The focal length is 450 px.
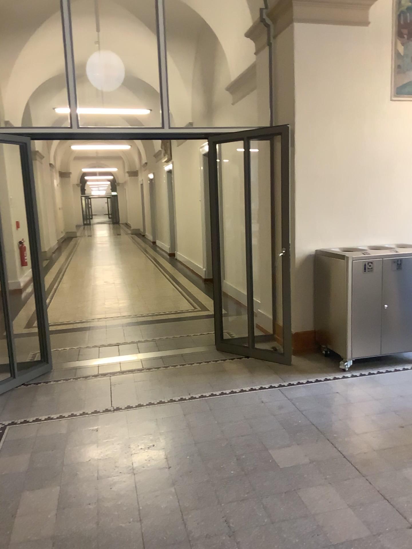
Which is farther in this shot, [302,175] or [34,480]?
[302,175]

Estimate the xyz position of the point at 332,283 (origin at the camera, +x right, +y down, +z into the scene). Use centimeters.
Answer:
(112, 13, 399)

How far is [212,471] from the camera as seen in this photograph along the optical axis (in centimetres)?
255

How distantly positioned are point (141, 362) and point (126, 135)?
211 cm

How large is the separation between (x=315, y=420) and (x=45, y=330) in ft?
8.14

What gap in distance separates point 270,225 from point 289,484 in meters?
2.81

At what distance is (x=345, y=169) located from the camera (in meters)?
4.29

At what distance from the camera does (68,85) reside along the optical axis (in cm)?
409

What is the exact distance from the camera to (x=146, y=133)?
4.19 m

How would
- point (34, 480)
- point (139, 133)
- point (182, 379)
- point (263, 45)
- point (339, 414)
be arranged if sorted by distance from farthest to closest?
point (263, 45), point (139, 133), point (182, 379), point (339, 414), point (34, 480)

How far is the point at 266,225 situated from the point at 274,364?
1.51 metres

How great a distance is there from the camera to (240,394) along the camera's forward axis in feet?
11.6

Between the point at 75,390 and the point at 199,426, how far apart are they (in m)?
1.22

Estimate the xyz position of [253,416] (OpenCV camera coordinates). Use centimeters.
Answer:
(34, 103, 317)

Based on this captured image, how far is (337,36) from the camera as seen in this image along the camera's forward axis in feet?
13.4

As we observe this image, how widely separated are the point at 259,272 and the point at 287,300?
0.69 metres

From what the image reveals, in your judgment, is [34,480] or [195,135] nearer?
[34,480]

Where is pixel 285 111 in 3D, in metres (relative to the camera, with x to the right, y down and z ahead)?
(0.75, -1.47, 4.27)

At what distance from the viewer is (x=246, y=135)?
4094 mm

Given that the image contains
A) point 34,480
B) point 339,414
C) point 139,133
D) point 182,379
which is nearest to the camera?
point 34,480

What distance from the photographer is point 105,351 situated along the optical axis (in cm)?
464

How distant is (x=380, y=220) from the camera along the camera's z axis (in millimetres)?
4445

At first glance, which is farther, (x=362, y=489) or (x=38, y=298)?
(x=38, y=298)
